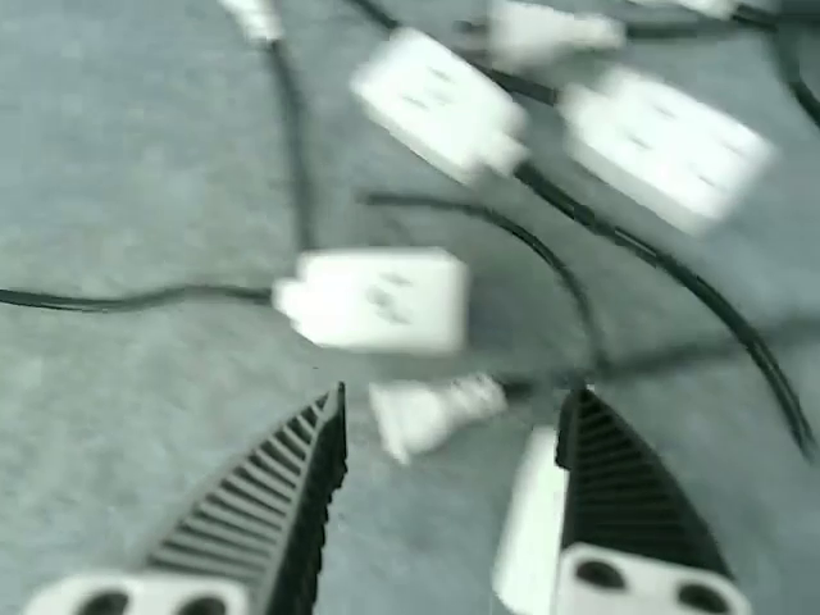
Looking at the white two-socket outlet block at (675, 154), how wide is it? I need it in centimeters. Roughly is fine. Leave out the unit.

3

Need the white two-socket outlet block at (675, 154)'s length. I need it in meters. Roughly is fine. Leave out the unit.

0.06

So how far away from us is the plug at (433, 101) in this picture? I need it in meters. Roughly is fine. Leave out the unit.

0.18

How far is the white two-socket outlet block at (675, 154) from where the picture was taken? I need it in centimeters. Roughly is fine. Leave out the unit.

17

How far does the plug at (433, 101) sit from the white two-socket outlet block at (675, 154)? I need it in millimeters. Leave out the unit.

73

